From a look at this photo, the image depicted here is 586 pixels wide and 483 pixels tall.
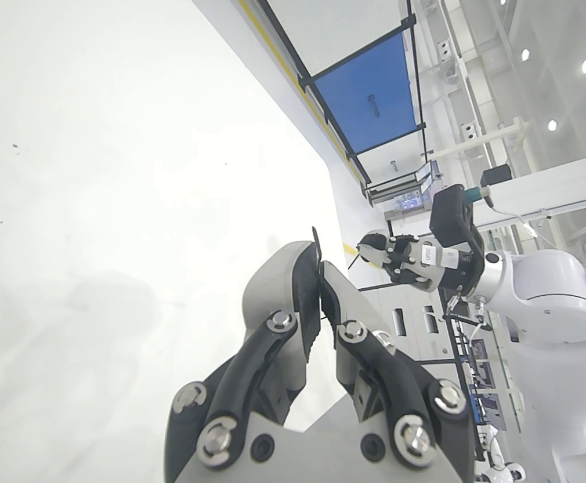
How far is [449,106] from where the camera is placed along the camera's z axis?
16.297 ft

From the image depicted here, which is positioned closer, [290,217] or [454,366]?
[290,217]

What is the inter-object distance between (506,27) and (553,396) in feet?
22.391

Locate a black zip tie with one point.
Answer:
[316, 238]

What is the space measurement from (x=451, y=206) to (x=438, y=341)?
1005 mm

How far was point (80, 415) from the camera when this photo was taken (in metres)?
0.167

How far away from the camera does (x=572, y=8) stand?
3.232 meters

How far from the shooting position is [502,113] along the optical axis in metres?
4.696

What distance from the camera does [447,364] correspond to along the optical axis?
964mm

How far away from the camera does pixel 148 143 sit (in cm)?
27.0

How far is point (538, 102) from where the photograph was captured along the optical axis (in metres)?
4.140

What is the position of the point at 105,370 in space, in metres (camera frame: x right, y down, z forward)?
(-0.128, 0.090, 0.186)

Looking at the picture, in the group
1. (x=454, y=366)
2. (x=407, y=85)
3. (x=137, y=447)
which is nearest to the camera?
(x=137, y=447)

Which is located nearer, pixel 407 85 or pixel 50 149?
pixel 50 149

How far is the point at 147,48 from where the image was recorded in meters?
0.302

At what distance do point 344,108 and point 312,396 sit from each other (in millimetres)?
3080

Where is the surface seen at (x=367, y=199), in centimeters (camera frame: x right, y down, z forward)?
(118.6, -65.6, 403.0)

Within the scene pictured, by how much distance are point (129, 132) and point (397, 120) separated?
3319 mm
